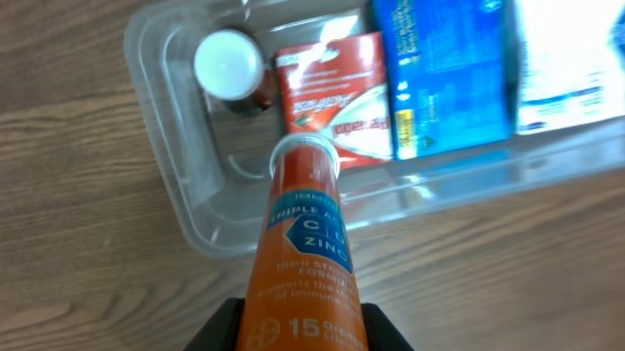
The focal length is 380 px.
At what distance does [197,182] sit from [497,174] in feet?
0.614

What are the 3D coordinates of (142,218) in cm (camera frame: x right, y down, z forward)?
(-13.8, 3.5, 29.6)

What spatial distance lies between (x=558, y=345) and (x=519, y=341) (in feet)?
0.138

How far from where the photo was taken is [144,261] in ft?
1.003

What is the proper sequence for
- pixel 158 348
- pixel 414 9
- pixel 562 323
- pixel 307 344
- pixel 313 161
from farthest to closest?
1. pixel 562 323
2. pixel 158 348
3. pixel 414 9
4. pixel 313 161
5. pixel 307 344

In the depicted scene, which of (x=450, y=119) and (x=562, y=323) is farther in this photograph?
(x=562, y=323)

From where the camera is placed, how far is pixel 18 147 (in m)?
0.274

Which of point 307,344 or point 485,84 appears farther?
point 485,84

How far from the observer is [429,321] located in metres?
0.347

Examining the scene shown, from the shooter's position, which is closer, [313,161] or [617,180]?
[313,161]

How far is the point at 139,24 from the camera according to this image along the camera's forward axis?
17.2 cm

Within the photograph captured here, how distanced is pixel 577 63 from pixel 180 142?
258 millimetres

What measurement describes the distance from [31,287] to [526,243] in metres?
0.430

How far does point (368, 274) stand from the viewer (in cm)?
32.8

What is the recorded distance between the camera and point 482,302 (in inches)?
13.64

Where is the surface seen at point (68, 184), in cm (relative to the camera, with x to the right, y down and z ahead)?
(-19.1, 0.7, 28.4)

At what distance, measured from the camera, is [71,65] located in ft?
0.865

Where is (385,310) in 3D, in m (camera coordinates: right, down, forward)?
(0.066, 0.123, 0.339)

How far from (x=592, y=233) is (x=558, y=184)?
0.201 feet

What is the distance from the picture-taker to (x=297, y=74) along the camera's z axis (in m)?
0.245

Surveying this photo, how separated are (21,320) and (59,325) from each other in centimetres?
3.2

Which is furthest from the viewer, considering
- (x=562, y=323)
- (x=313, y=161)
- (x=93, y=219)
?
(x=562, y=323)

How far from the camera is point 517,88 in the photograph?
25.4 cm
